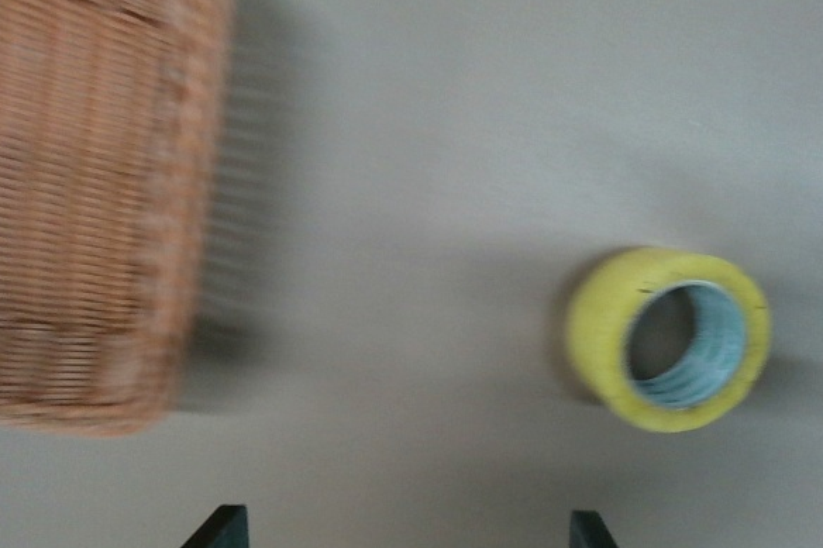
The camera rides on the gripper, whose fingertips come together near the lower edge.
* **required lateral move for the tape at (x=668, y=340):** right
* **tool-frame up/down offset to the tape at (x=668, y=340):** 4 cm up
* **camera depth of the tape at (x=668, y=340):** 36 cm
